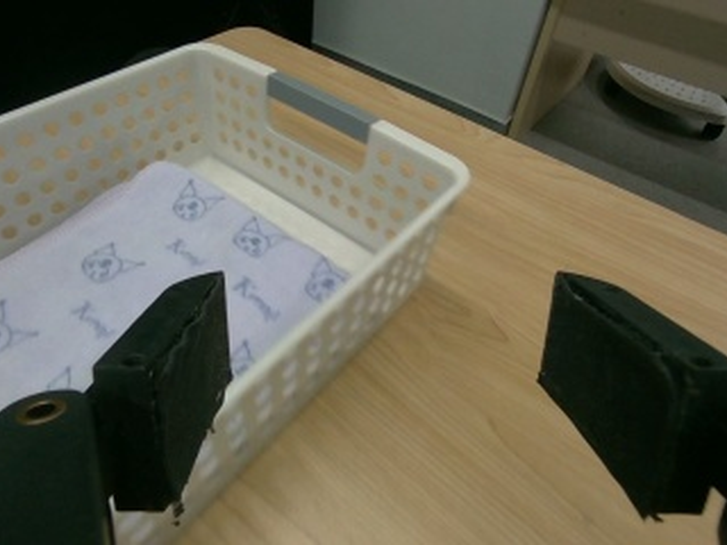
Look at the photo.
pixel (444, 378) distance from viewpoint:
260 mm
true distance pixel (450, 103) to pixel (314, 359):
1395 mm
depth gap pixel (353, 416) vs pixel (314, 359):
32 mm
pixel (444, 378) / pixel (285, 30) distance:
1329 mm
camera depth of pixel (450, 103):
1466 mm
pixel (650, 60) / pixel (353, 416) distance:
1249 mm
